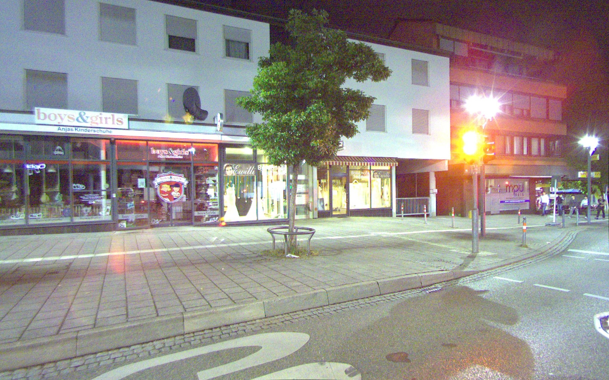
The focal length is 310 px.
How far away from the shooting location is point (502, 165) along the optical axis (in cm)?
2053

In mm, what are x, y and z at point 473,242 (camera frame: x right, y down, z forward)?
(4558, 1331, 8555)

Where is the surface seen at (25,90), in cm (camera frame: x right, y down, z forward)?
(-1085, -377, 1204)

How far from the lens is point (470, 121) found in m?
8.54

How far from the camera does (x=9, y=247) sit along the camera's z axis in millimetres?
7243

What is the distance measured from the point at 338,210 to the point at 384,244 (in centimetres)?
1039

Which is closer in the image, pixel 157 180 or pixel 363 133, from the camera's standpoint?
pixel 157 180

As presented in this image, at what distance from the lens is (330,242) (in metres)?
8.96

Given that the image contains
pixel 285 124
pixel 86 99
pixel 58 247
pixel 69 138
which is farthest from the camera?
pixel 86 99

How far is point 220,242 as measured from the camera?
8420mm

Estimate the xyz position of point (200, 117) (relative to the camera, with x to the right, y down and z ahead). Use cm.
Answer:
(-406, -274, 1193)

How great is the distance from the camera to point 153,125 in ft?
33.4

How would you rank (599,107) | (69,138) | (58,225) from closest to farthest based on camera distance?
(58,225), (69,138), (599,107)

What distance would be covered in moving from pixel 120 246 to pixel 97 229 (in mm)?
3407

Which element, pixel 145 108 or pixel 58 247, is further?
pixel 145 108

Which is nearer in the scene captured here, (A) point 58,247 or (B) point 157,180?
(A) point 58,247

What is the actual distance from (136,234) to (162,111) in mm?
6615

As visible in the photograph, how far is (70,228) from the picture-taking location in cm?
985

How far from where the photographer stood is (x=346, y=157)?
17.3 meters

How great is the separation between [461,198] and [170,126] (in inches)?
748

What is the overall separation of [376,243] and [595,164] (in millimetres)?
28161

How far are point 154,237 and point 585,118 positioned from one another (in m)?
36.8

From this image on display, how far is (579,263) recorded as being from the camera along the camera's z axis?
7.06 meters
